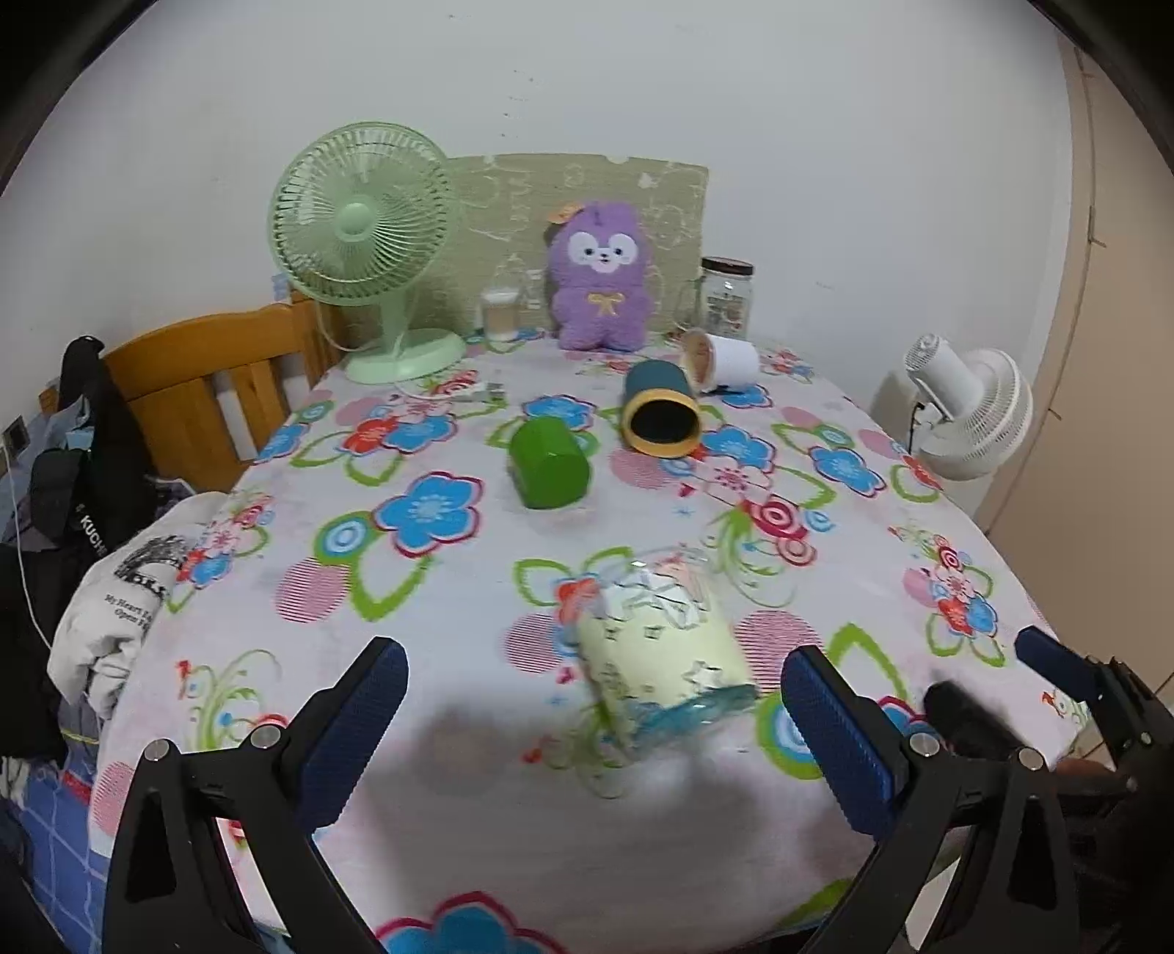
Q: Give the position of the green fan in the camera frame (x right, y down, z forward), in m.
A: (-0.237, -0.274, 0.370)
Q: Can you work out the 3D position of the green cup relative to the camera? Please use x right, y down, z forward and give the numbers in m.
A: (-0.027, -0.030, 0.299)
